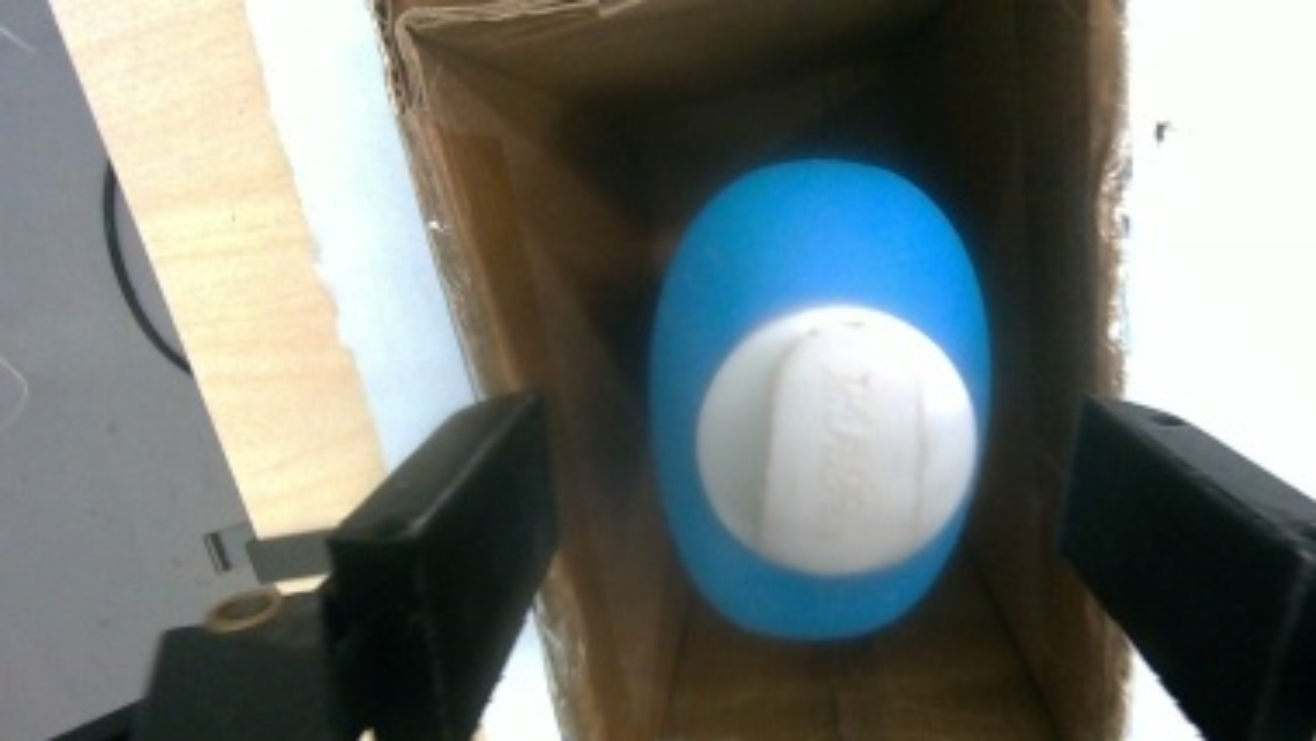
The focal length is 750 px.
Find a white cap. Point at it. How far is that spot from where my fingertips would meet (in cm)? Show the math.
Where the fingertips would meet: pixel (798, 466), depth: about 11.4 cm
White cap: pixel (839, 427), depth: about 8.4 cm
Forward = object depth - fingertip depth = 8.4 - 11.4 = -3.0 cm
Right of the fingertips: about 0.2 cm
Down from the fingertips: about -0.6 cm
Straight-line distance = sqrt(forward^2 + right^2 + down^2) = sqrt((-3.0)^2 + 0.2^2 + (-0.6)^2) = 3.1 cm
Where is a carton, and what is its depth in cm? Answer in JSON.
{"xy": [753, 701], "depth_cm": 17.9}
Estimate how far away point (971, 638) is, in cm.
18.0
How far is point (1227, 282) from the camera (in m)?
0.264
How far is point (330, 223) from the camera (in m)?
0.283
